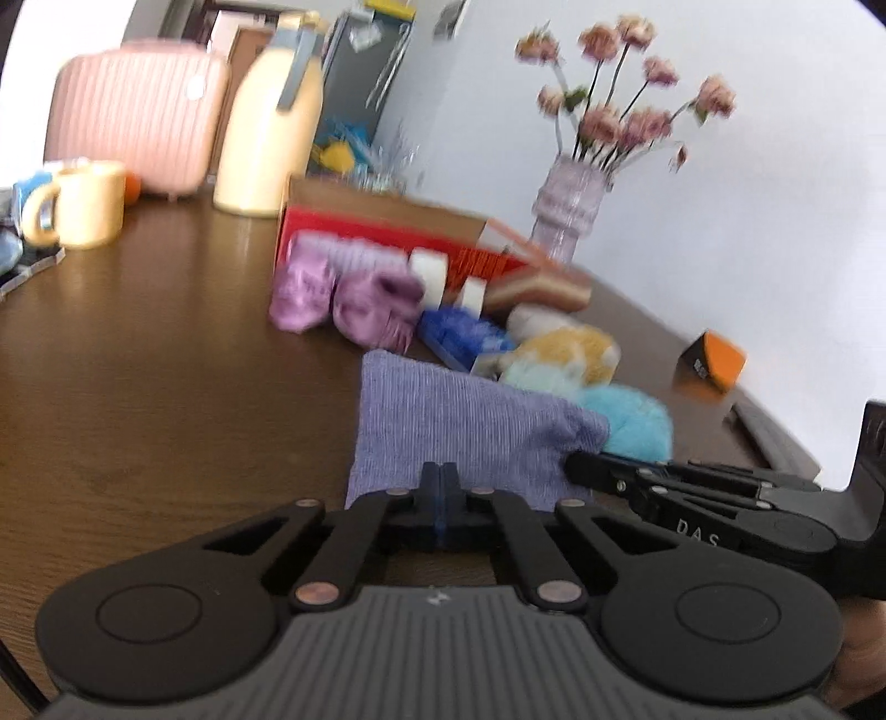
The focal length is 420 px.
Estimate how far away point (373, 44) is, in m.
2.343
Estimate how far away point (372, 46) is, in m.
2.352
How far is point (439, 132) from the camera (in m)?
1.861
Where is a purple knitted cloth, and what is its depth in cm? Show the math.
Pixel: (509, 438)
Opposite edges: (358, 427), (566, 452)
Apparent size = √((566 - 358)² + (452 - 427)²) = 209 px
Physical size ≈ 10.3 cm
Distance = focal length · physical size / apparent size = 420 · 10.3 / 209 = 20.7 cm
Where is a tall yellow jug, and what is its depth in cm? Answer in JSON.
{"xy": [278, 103], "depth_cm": 44.3}
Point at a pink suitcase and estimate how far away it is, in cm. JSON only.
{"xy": [143, 103], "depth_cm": 38.5}
